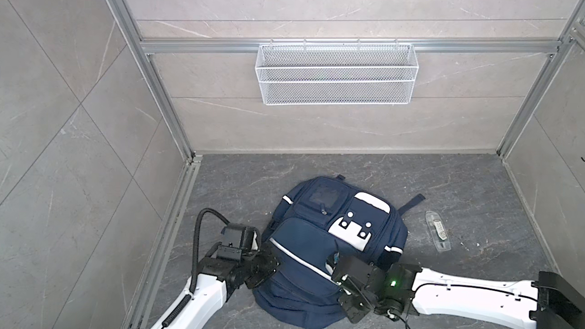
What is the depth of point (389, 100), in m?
0.975
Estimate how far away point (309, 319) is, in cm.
82.1
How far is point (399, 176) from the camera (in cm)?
116.1
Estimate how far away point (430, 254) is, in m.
0.975
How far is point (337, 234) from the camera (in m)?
0.911
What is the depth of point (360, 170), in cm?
118.1
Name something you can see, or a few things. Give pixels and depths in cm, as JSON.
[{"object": "small clear plastic object", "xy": [436, 226], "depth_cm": 101.1}, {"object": "white wire mesh basket", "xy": [294, 78], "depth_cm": 102.3}]
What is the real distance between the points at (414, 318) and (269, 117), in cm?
78.2
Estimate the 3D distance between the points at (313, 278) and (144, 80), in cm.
77.0
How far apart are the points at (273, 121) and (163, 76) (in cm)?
36.3
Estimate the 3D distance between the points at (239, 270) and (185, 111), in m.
0.728
